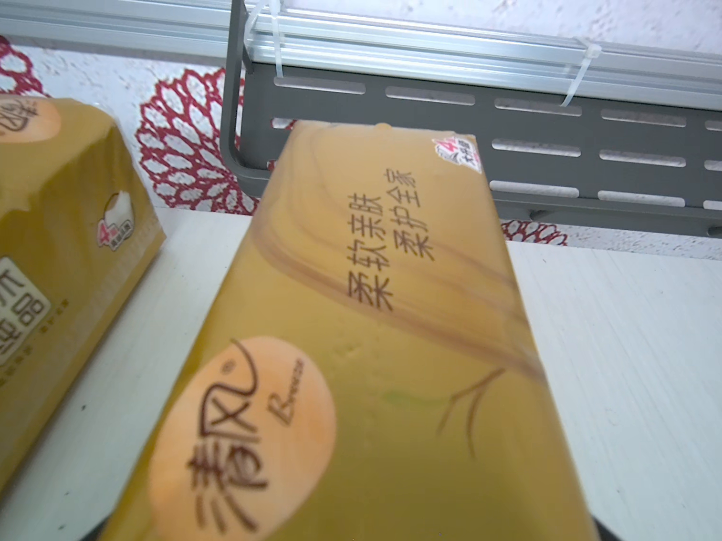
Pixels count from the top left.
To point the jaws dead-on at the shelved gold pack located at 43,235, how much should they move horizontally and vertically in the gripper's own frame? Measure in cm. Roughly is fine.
11 cm left / 5 cm up.
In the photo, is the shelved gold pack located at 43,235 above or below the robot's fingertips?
Above.
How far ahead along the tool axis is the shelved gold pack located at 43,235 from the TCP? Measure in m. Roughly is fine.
0.05 m.
